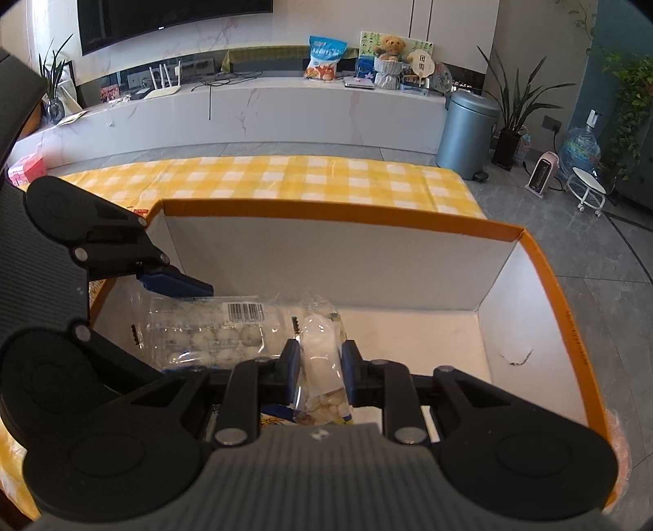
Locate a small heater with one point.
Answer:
(541,176)

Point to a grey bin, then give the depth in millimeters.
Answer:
(467,134), 1149 millimeters

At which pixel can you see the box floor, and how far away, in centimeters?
(416, 339), 26.1 centimeters

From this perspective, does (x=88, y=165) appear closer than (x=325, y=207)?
No

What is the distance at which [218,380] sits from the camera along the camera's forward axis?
0.09 metres

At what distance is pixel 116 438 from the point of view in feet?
0.15

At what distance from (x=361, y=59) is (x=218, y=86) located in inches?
28.78

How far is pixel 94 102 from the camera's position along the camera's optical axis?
1.35m

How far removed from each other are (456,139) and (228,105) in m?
1.07

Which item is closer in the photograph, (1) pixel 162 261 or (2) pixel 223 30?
(1) pixel 162 261

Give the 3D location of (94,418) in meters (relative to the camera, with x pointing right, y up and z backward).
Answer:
(-0.052, -0.033, -0.050)

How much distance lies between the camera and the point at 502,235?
209 mm

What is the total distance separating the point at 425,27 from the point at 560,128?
3.702 feet

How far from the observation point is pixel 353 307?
0.28 metres

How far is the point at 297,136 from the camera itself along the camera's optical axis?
1384 mm

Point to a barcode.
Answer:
(245,312)

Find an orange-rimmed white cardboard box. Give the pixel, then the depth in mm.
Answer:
[327,253], 234 mm

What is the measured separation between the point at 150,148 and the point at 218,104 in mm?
472

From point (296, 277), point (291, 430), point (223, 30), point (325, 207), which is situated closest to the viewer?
point (291, 430)

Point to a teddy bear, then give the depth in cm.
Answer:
(391, 45), 116.2 cm

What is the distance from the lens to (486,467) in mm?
43

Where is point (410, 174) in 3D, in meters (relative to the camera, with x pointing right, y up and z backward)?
(0.144, 0.163, -0.464)

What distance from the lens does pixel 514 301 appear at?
214 mm
